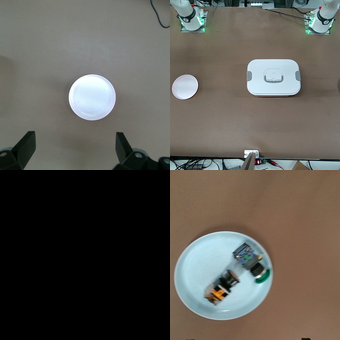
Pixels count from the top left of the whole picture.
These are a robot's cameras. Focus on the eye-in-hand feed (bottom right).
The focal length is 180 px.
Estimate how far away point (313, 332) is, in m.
0.50
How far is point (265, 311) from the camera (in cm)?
42.8
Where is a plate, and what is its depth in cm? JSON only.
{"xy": [195, 263], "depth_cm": 33.7}
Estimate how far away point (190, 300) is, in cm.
35.7
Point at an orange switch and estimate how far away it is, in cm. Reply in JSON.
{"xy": [221, 291], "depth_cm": 33.1}
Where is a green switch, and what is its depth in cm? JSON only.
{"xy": [252, 261], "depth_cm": 33.5}
